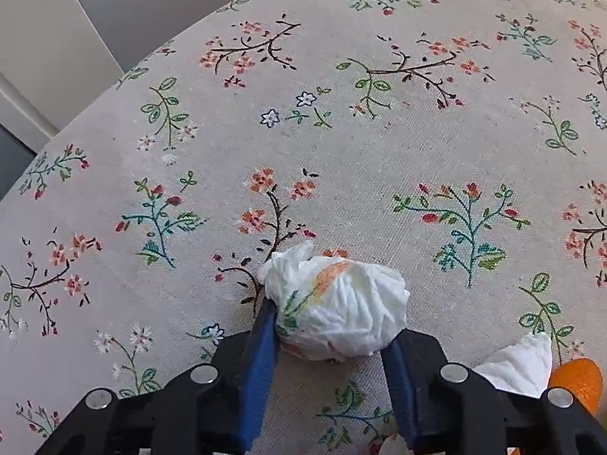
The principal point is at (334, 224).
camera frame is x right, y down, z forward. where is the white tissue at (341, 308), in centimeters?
(0.3, 2.4, 9.4)
